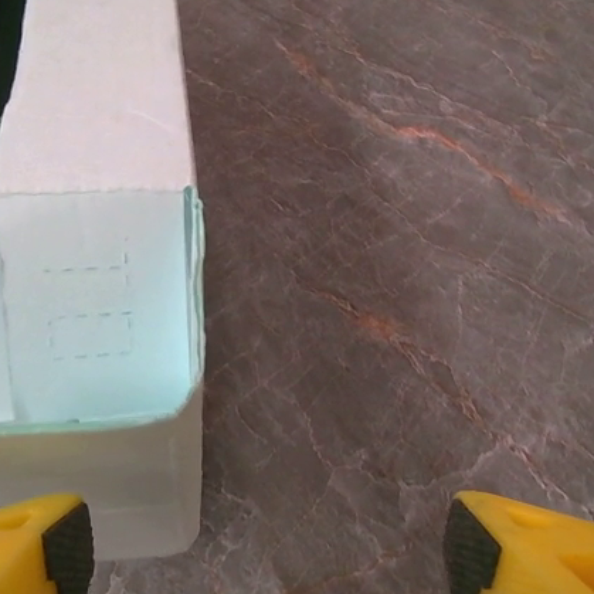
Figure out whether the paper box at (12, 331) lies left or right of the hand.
left

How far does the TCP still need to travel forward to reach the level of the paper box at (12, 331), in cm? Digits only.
2.7

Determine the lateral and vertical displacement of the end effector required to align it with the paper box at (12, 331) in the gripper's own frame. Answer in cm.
5.0 to the left and 2.2 up

